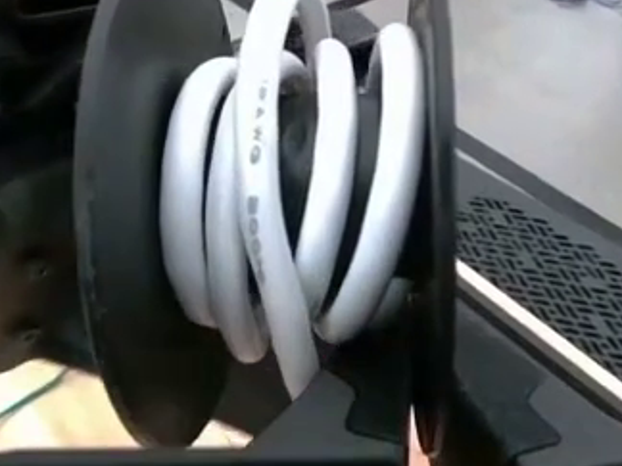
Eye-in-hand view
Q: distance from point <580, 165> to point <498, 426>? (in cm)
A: 164.1
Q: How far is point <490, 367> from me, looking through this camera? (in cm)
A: 7.5
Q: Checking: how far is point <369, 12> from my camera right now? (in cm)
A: 205.7
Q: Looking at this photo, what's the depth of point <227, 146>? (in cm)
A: 8.0
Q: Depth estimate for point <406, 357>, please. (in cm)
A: 7.9
